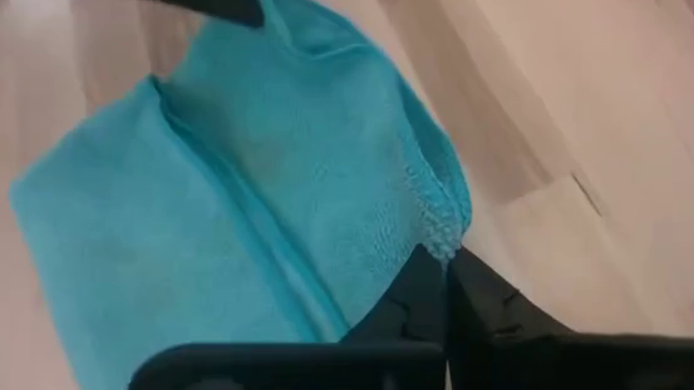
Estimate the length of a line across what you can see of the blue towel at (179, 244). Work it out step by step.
Physical size ~ 19.5 cm
Edge pixels: (59, 334), (403, 80)
Size in the image = sqrt((403 - 59)**2 + (334 - 80)**2) = 428 px
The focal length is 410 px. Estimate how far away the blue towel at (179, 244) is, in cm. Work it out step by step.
Depth = focal length * physical size / size in the image = 410 * 19.5 / 428 = 18.7 cm
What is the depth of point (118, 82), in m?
0.229
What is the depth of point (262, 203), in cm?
18.2
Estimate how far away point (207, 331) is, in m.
0.171
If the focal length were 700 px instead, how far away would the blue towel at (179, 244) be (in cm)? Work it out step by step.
Depth = focal length * physical size / size in the image = 700 * 19.5 / 428 = 31.9 cm
